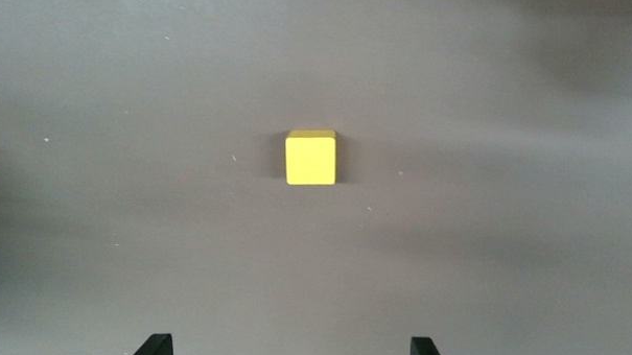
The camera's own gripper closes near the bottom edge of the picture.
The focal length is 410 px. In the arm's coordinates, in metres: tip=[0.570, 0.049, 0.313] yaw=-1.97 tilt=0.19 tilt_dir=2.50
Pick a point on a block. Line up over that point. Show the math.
Block: at (310, 157)
Going straight down, the gripper lands at: (321, 180)
Gap right in the image ≈ -0.010 m
Gap up in the image ≈ 0.024 m
Image right, in the arm's axes = (cos(yaw), sin(yaw)) = (cos(-1.97), sin(-1.97)) = (-0.389, -0.921)
Image up, in the arm's axes = (-sin(yaw), cos(yaw)) = (0.921, -0.389)
Move = gap right * image right + gap up * image up = -0.010 * (-0.389, -0.921) + 0.024 * (0.921, -0.389) = (0.026, 0.000) m
Goal = tip + move = (0.570, 0.049) + (0.026, 0.000) = (0.596, 0.049) m
Distance to move = sqrt(0.026^2 + 0.000^2) = 0.026 m
Lined up before the move (within 0.02 m)? 0.026 >= 0.02, so no
